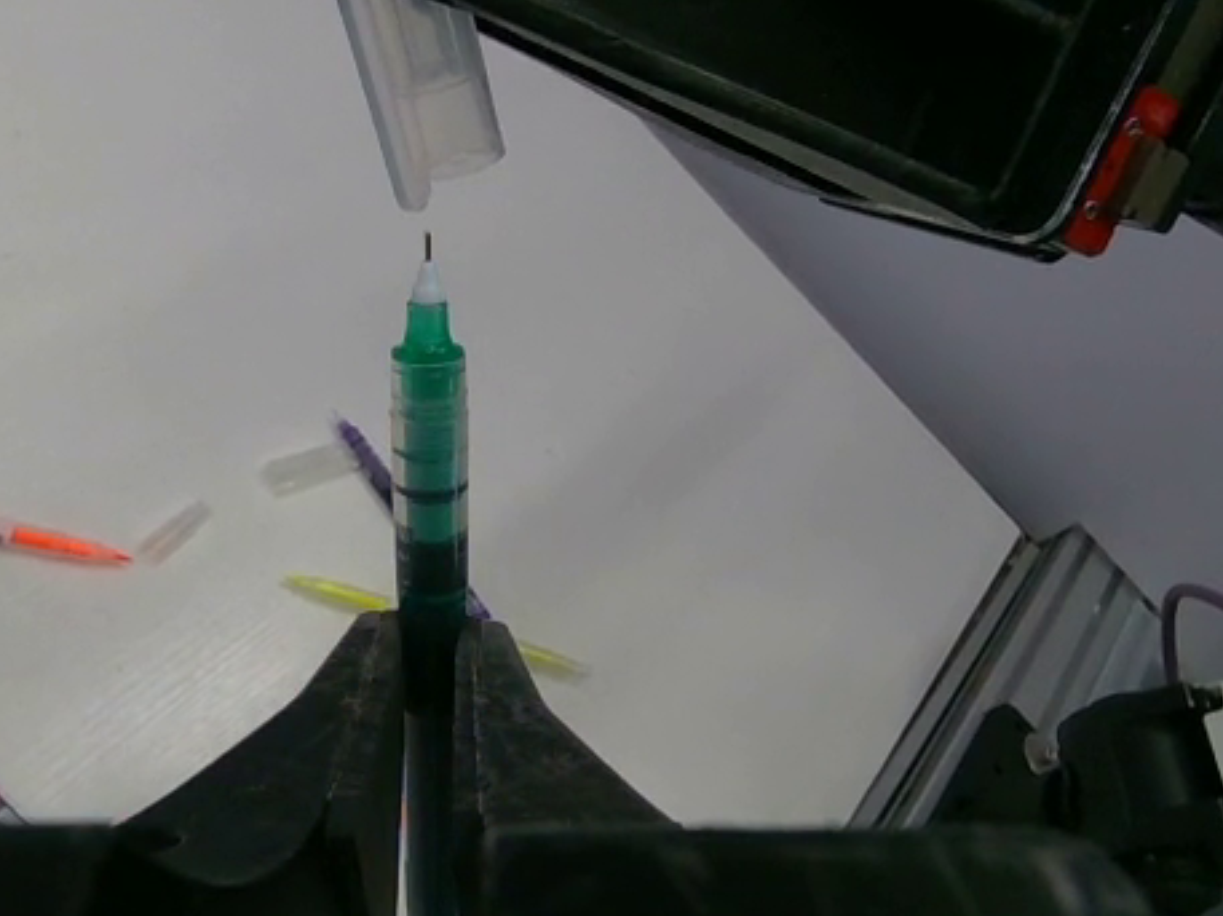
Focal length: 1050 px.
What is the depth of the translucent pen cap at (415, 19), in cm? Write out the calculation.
True size ~ 1.2 cm
Opposite edges: (351, 39), (454, 8)
Apparent size = sqrt((454 - 351)**2 + (39 - 8)**2) = 108 px
Depth = focal length * true size / apparent size = 1050 * 1.2 / 108 = 11.7 cm
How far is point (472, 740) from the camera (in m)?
0.096
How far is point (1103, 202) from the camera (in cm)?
13.0
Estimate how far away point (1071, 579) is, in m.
0.701
